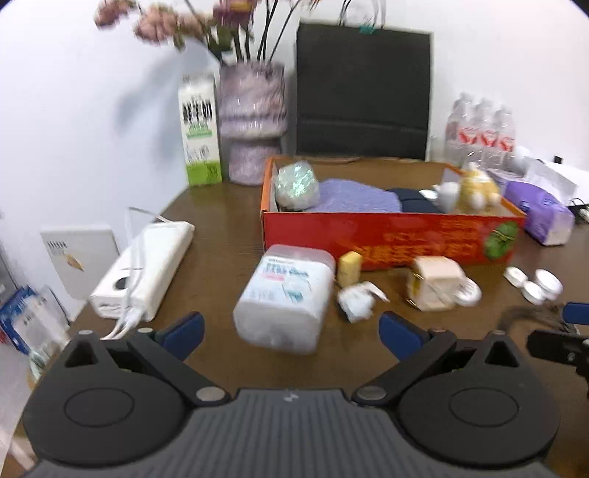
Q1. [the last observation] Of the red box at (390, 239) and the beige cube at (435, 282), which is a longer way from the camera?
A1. The red box

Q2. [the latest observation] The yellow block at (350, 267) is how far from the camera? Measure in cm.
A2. 24.9cm

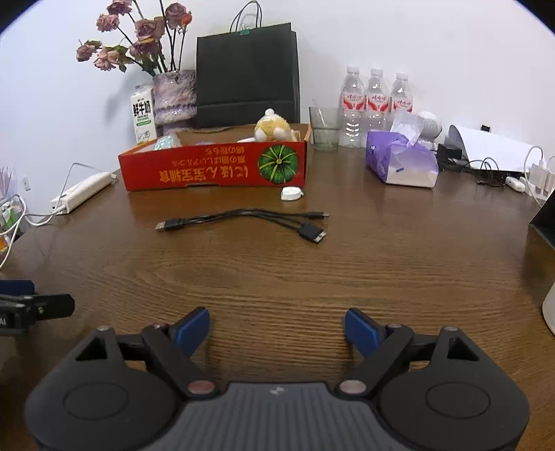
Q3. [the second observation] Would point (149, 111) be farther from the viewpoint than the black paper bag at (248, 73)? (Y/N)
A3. Y

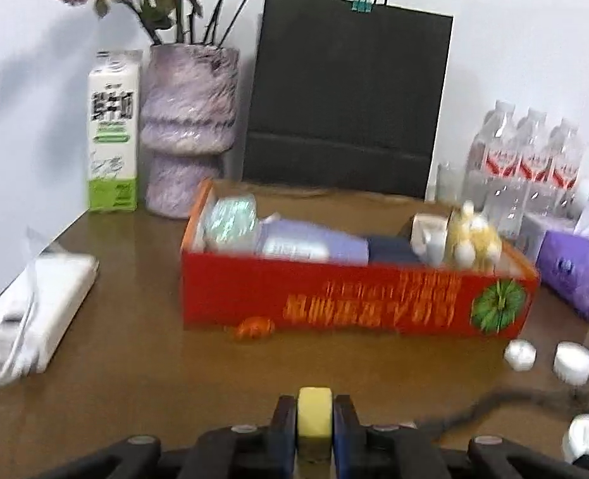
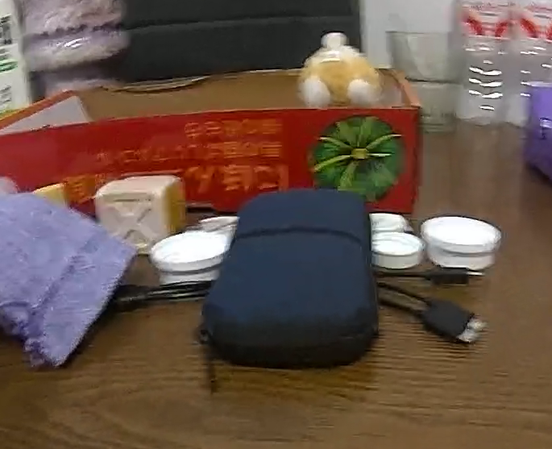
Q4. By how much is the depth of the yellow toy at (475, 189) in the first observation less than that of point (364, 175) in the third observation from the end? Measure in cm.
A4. 14.8cm

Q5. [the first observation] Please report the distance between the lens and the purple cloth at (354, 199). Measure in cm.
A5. 36.2cm

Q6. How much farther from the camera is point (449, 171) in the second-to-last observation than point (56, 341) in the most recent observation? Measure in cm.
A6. 42.7cm

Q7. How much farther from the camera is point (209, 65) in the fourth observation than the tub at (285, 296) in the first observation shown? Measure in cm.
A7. 43.7cm

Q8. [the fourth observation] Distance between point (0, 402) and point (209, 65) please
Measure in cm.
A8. 48.1cm

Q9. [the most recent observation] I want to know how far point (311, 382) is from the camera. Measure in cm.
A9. 21.9cm

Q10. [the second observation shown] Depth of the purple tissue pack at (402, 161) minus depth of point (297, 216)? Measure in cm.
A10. 6.6cm

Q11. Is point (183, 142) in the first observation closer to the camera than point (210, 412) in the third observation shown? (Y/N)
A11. N

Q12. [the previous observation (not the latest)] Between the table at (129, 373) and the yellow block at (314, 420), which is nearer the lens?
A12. The yellow block

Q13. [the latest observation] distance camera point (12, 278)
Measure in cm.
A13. 23.0cm

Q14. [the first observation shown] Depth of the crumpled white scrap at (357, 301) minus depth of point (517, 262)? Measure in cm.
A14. -7.1cm

